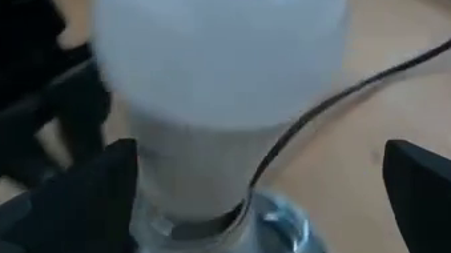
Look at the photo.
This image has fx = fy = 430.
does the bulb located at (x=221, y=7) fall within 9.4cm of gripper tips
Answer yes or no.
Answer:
Yes
